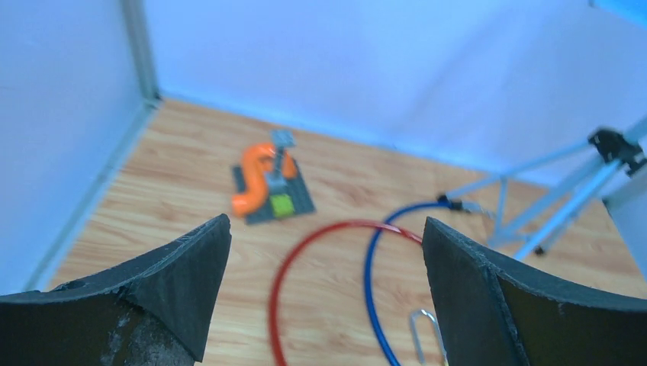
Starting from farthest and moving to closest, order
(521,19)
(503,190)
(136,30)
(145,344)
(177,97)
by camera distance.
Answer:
(503,190) > (177,97) > (136,30) > (521,19) > (145,344)

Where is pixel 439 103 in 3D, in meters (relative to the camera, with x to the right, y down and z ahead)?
(0.235, -0.177, 0.700)

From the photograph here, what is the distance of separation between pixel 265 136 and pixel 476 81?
0.444 metres

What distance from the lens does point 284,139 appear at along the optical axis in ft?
1.674

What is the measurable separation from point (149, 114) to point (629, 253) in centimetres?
111.0

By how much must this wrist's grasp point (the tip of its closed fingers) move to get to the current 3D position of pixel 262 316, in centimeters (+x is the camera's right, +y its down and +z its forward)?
(-9.8, 17.4, 33.4)

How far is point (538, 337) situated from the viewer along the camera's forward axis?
0.069m

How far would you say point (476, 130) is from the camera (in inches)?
29.33

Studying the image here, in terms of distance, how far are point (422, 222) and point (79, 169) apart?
617mm

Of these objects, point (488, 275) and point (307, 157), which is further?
point (307, 157)

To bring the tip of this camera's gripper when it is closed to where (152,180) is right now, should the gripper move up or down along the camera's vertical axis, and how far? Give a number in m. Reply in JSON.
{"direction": "up", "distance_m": 0.028}

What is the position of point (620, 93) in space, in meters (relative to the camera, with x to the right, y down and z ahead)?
(0.582, -0.186, 0.652)

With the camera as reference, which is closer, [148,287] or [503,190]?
[148,287]

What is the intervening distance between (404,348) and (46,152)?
0.596m

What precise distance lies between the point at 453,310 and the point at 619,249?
90.7 centimetres

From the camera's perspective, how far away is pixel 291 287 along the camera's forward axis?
1.703 feet

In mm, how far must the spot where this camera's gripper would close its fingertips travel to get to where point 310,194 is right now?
490

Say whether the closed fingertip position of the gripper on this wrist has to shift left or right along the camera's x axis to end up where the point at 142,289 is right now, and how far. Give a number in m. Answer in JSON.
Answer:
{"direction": "left", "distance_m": 0.043}

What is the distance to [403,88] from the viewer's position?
2.227 feet

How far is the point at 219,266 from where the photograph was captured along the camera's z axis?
133 millimetres

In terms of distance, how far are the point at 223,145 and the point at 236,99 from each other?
0.130 metres

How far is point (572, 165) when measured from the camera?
809mm

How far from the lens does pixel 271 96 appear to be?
718 mm

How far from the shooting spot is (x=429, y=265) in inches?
5.45

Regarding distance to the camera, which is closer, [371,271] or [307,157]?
[371,271]

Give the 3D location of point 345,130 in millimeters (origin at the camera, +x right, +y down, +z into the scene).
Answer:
(36, -130, 766)

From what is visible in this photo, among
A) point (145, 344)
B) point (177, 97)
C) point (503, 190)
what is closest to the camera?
point (145, 344)
